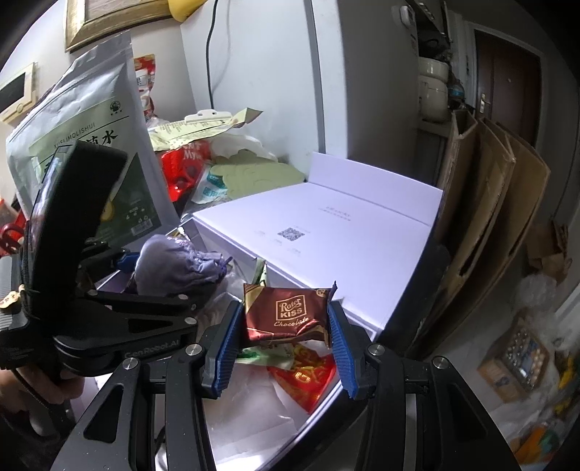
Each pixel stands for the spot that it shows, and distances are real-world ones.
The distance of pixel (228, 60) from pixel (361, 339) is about 530 mm.
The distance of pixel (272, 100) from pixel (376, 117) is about 190 mm.
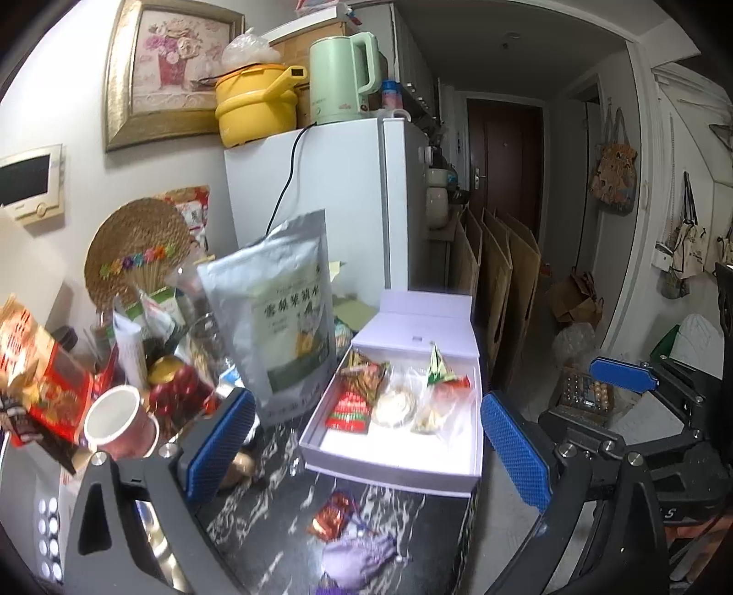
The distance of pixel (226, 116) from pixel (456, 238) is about 934 mm.
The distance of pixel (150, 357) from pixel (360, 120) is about 600 mm.
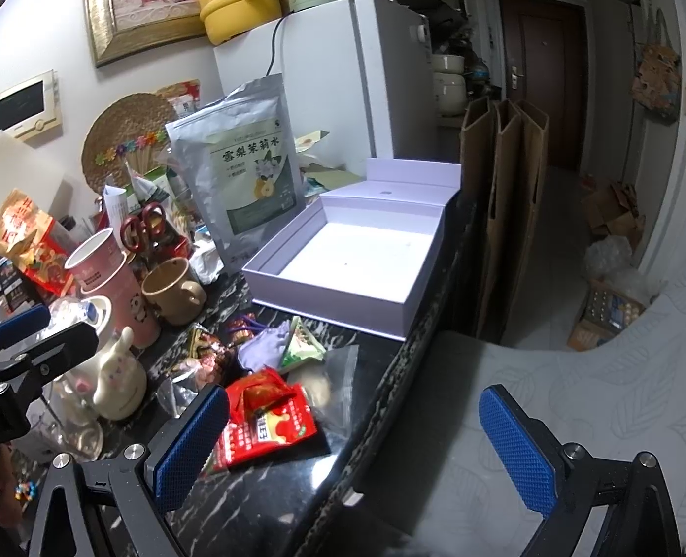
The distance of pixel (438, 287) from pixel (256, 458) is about 306 mm.
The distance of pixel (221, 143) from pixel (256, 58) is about 456 mm.
